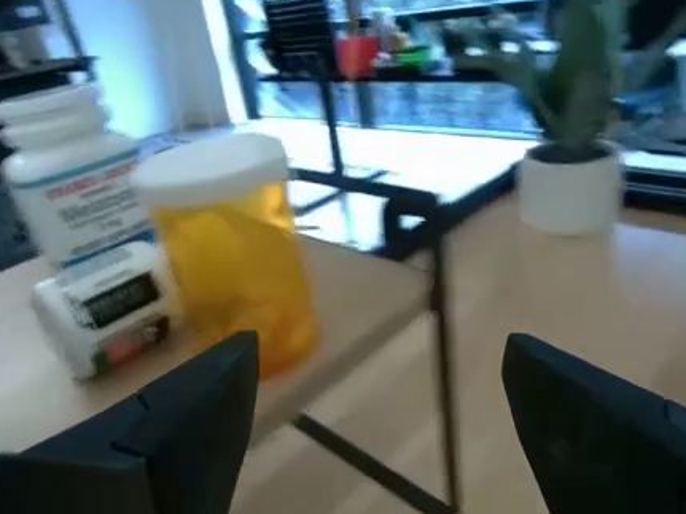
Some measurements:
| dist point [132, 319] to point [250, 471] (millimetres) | 191 |
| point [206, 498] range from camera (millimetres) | 73 |
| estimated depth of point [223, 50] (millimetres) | 3743 |
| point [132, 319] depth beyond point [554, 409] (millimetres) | 80 |
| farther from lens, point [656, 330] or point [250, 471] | point [656, 330] |
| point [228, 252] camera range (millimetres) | 145 |
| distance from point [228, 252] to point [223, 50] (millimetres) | 3984 |
